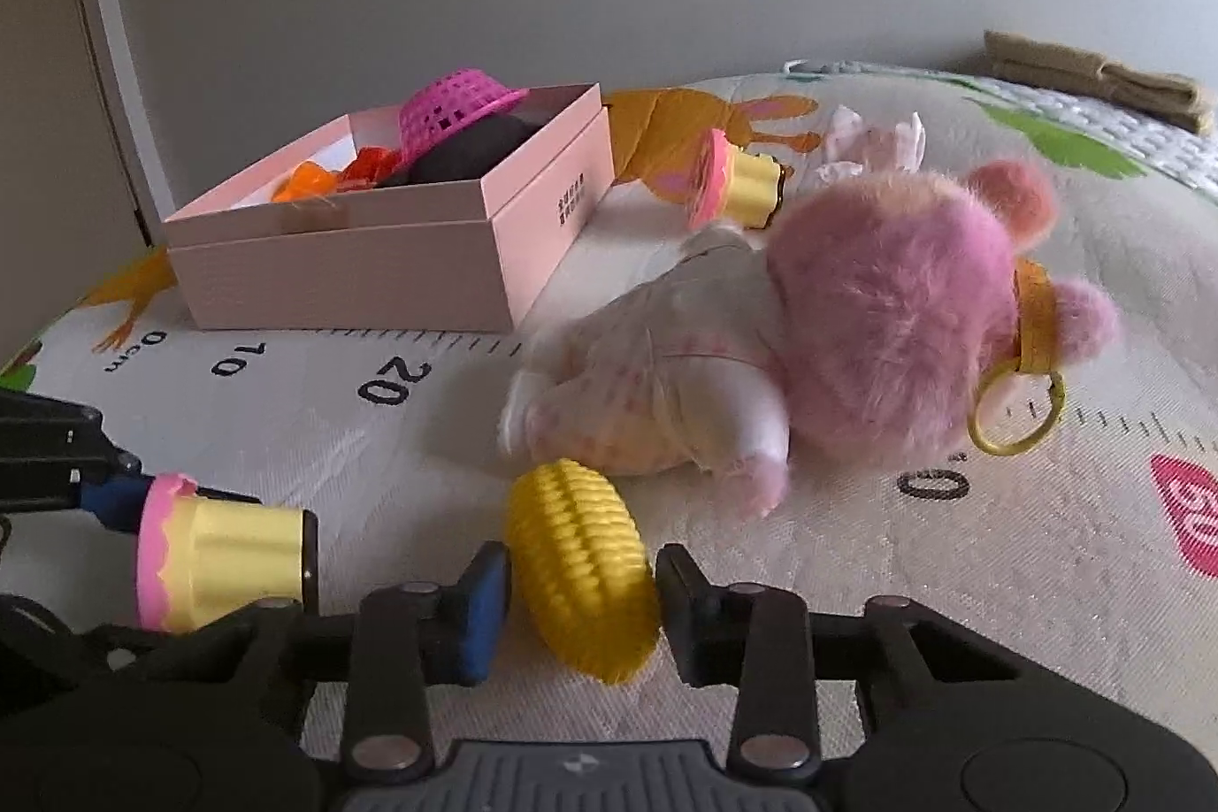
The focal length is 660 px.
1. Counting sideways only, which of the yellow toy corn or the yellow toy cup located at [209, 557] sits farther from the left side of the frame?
the yellow toy corn
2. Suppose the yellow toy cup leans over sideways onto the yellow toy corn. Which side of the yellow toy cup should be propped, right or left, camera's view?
right
